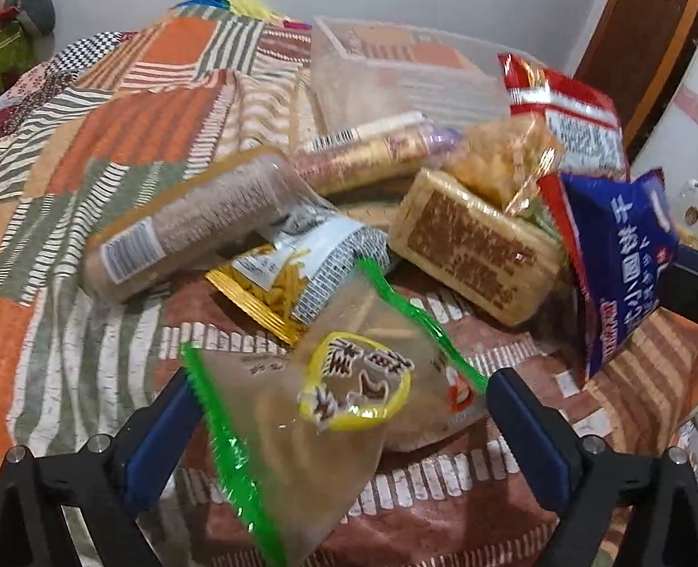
Farther one, the surface at x=456, y=511 or the tan wafer pack at pixel x=471, y=247?
The tan wafer pack at pixel x=471, y=247.
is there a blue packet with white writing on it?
yes, on the right
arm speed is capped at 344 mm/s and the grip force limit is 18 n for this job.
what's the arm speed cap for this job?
the arm speed is capped at 344 mm/s.
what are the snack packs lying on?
a patterned patchwork bedspread
Could you figure out which of the surface at x=384, y=79 and the brown biscuit roll at pixel x=190, y=230 is farther away?
The surface at x=384, y=79.
How far would I have to move to get from the brown biscuit roll at pixel x=190, y=230 to the tan wafer pack at pixel x=471, y=247 in a straight line? A rough figure will do. Spell it out.
Twelve centimetres.
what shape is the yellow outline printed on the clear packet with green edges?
oval
